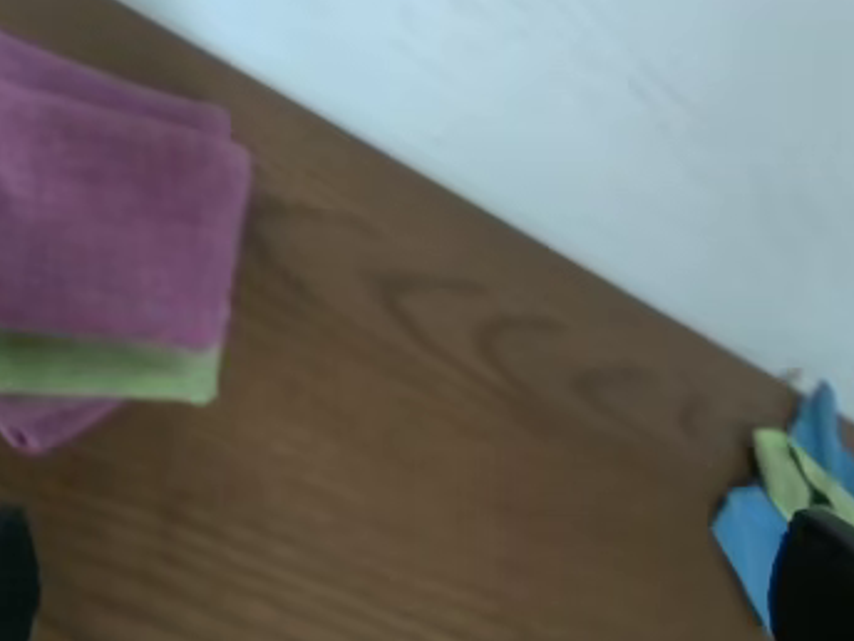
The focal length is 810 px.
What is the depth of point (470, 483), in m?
0.544
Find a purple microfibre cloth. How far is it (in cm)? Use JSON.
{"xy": [68, 200], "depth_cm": 34.2}
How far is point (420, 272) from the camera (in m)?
0.579
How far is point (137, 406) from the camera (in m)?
0.423
